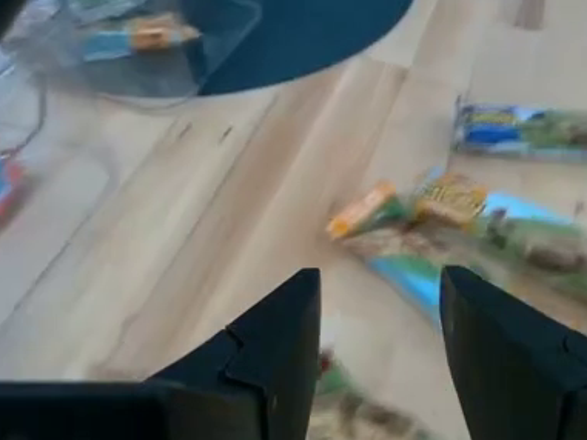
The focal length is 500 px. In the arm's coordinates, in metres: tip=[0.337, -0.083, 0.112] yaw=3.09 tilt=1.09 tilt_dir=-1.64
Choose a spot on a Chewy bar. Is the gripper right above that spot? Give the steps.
Chewy bar: at (516, 131)
Spot straight below the gripper: (354, 438)
Error right in the picture ≈ 0.101 m
Error up in the picture ≈ 0.175 m
Picture right, in the arm's axes = (cos(yaw), sin(yaw)) = (cos(3.09), sin(3.09)) = (-0.999, 0.052)
Picture up, in the arm's axes = (-sin(yaw), cos(yaw)) = (-0.052, -0.999)
Move = error right * picture right + error up * picture up = 0.101 * (-0.999, 0.052) + 0.175 * (-0.052, -0.999) = (-0.110, -0.170) m
New position = tip + move = (0.337, -0.083) + (-0.110, -0.170) = (0.227, -0.253) m
Distance to move = sqrt((-0.110)^2 + (-0.170)^2) = 0.202 m
Lined up (within 0.02 m)? 0.202 >= 0.02, so no
